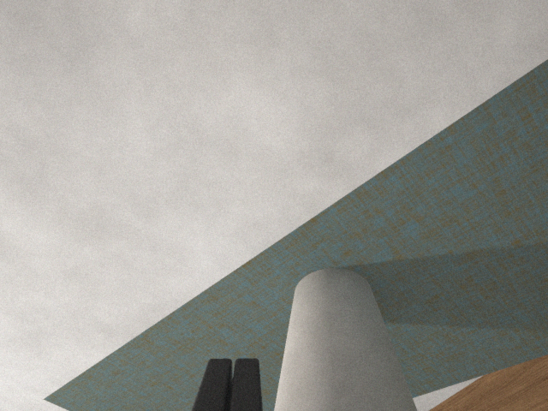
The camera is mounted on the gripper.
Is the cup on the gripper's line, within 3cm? No.
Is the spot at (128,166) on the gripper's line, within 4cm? No.
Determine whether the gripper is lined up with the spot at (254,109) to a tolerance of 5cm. No.
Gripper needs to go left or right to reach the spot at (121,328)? left
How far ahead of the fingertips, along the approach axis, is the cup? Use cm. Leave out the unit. 5.6
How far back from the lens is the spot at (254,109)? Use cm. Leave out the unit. 16.9
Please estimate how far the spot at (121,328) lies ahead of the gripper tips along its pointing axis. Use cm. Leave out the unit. 16.6
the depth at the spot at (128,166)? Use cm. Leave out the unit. 19.3
